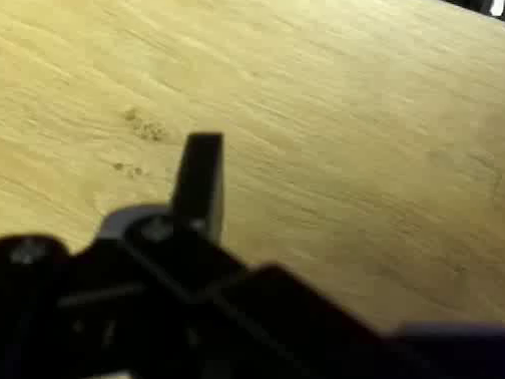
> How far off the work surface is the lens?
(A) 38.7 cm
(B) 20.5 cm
A
